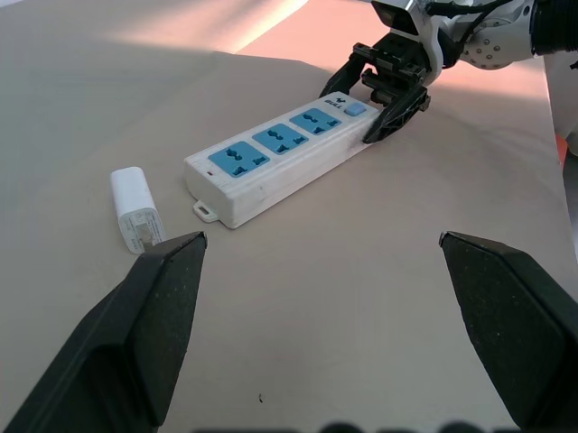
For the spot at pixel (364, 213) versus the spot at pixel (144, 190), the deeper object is the spot at pixel (364, 213).
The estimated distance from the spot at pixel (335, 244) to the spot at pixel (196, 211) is 10.4 cm.
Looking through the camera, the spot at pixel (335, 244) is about 25.0 cm away.
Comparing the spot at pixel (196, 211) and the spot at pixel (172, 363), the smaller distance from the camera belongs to the spot at pixel (172, 363).
